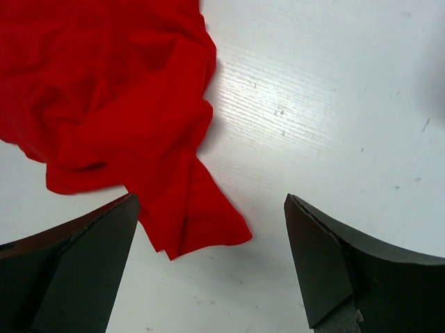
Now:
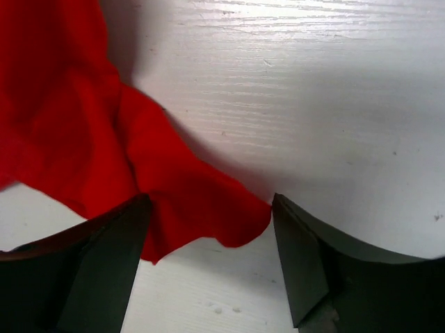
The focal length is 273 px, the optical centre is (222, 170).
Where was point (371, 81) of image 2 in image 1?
[304, 183]
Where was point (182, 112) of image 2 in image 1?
[216, 176]
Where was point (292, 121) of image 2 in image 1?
[269, 193]
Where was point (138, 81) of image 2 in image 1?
[198, 155]
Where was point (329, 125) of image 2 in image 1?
[285, 198]
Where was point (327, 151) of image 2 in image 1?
[282, 210]
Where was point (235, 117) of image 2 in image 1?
[243, 185]
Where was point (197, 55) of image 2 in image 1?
[232, 153]
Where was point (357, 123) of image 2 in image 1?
hidden
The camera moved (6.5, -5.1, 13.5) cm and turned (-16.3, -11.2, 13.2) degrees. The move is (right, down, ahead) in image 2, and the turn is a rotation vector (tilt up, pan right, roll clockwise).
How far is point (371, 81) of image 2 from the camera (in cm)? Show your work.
In image 1: (304, 183)
Lens distortion: small
Without the rotation = (304, 183) rotated by (16.3, 11.2, -13.2) degrees = (363, 74)
Parallax in x = 363 - 371 = -8 px, too small to triangulate
Depth: about 12.0 cm
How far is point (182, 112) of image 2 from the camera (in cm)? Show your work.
In image 1: (216, 176)
Lens distortion: small
Without the rotation = (216, 176) rotated by (16.3, 11.2, -13.2) degrees = (263, 91)
Parallax in x = 263 - 182 = 81 px
Pixels from centre = 263 - 222 = 41 px
Depth = (focal length * move right - pixels from centre * move ahead) / parallax = (273 * 6.5 - 41 * 13.5) / 81 = (1774.5 - 553.5) / 81 = 1221 / 81 = 15.1 cm
